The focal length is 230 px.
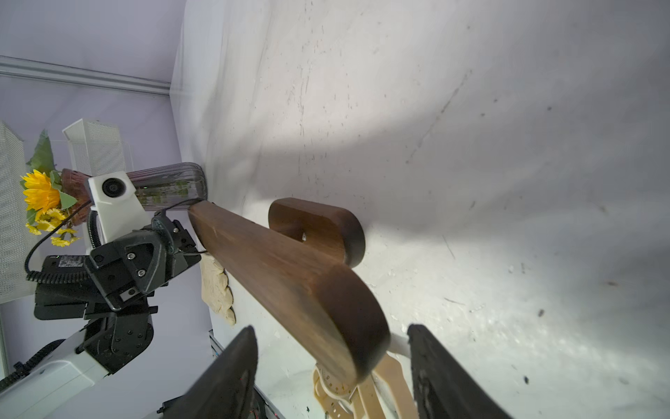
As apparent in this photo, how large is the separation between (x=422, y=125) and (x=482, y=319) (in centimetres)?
10.6

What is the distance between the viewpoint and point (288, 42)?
0.227 meters

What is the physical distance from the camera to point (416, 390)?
8.8cm

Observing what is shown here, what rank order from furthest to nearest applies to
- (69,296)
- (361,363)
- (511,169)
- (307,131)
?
1. (69,296)
2. (307,131)
3. (511,169)
4. (361,363)

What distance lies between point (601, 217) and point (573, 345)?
53 mm

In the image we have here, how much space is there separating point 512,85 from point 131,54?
0.822m

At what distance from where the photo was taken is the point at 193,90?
509mm

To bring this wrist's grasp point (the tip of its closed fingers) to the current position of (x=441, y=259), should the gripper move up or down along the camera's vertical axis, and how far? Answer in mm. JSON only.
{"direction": "up", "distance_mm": 20}

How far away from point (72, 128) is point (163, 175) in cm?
24.7

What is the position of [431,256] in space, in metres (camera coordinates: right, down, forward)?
(0.062, 0.030, 0.145)

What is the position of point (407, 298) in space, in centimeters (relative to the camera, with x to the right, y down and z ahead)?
(5.3, 6.1, 16.2)

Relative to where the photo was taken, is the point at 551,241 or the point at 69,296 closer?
the point at 551,241

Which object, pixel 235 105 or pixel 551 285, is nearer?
pixel 551 285

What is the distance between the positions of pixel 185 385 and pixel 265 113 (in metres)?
0.803

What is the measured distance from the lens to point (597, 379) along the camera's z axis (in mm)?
97

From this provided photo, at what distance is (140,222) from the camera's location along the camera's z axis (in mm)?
302

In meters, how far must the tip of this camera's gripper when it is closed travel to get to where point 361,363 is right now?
0.014

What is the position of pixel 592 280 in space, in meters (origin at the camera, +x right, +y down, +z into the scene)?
(0.105, 0.029, 0.095)

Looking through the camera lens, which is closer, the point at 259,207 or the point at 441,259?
the point at 441,259

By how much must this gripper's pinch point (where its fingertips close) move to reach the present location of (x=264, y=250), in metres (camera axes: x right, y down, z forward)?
(-0.038, -0.026, 0.038)

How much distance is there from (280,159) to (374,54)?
147mm

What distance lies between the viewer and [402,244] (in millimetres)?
160

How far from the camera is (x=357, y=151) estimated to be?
0.588ft

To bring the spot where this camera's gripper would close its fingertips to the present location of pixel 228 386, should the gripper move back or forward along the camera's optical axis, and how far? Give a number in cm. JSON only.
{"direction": "back", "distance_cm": 2.4}

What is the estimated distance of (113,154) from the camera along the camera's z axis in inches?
21.43

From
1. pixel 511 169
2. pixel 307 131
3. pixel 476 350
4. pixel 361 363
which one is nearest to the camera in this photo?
pixel 361 363

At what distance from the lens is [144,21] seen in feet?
1.685
